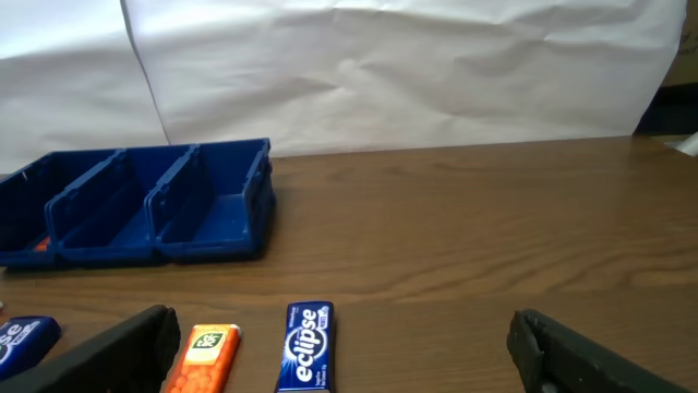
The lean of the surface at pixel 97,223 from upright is 3 deg.
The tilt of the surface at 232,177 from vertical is 4 deg.
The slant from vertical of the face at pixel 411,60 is 2 deg.
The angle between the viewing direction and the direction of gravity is 60 deg.
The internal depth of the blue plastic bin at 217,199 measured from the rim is 2.9 inches.
